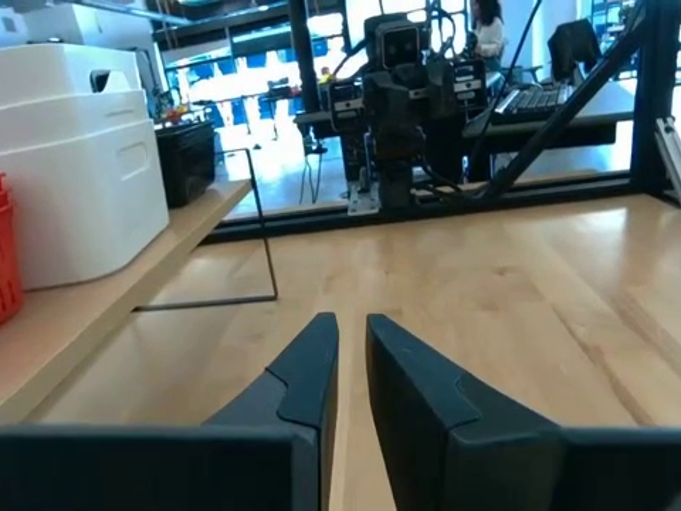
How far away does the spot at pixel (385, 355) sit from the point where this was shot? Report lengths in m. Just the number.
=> 0.09
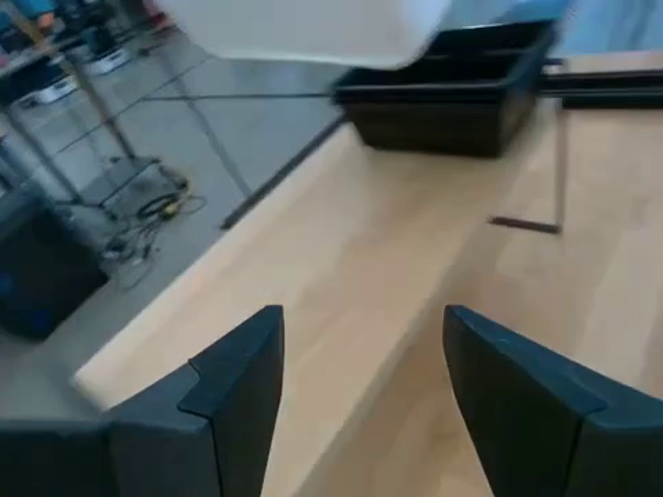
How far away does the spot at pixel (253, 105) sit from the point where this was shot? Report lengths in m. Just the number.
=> 3.86
